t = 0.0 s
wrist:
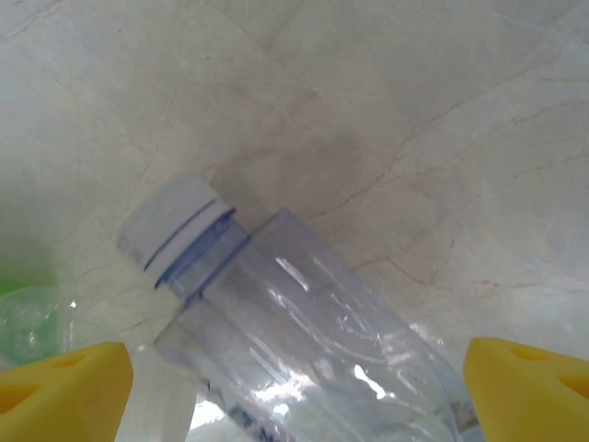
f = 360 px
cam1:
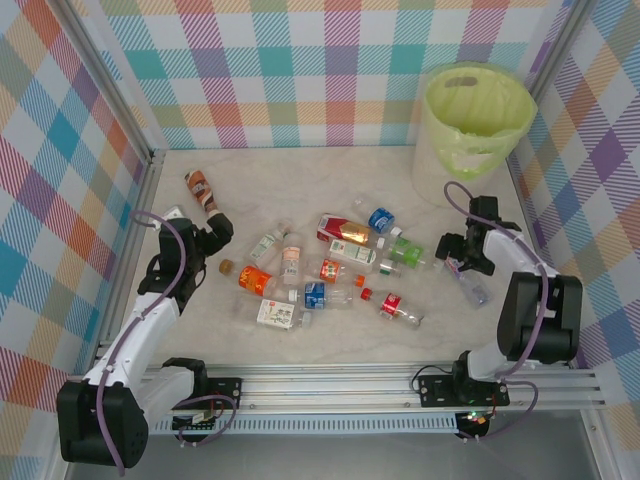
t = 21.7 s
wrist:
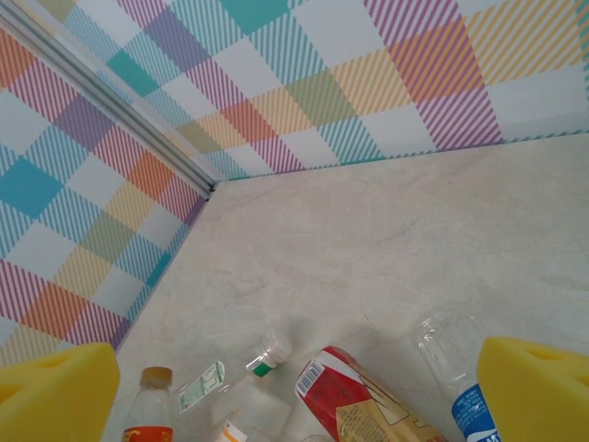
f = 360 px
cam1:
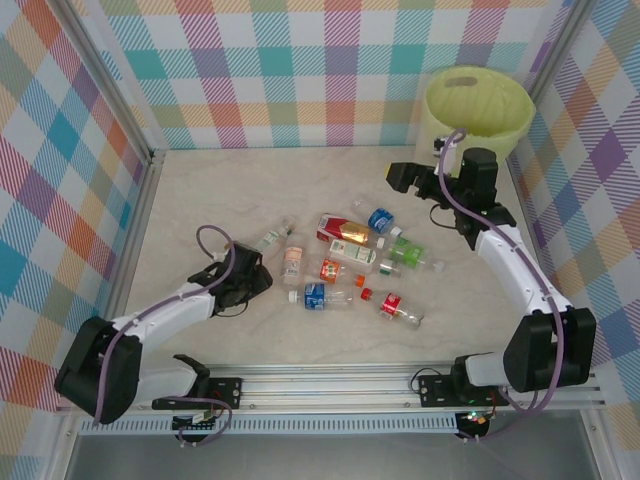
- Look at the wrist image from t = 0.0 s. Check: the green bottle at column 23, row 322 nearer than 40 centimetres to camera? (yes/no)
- yes
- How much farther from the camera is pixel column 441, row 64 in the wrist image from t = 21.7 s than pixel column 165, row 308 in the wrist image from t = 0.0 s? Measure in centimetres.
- 27.2 centimetres
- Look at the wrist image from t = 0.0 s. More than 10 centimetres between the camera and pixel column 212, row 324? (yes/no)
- yes
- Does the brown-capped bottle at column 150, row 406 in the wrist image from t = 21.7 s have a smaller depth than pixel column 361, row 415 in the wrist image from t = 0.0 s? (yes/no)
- no
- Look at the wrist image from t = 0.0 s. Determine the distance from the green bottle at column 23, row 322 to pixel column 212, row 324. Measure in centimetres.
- roughly 8.0 centimetres
